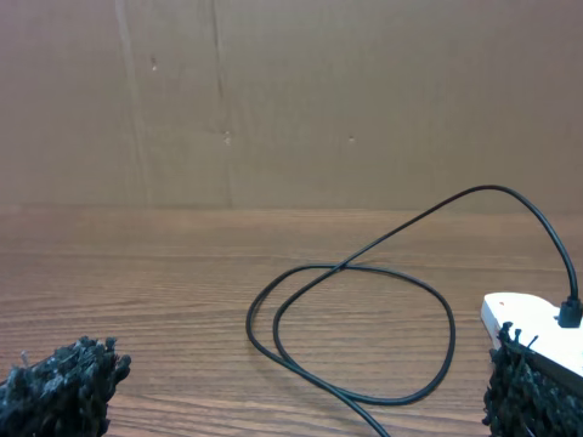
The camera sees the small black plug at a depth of 28.7 cm.
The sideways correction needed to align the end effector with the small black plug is 19.3 cm right.
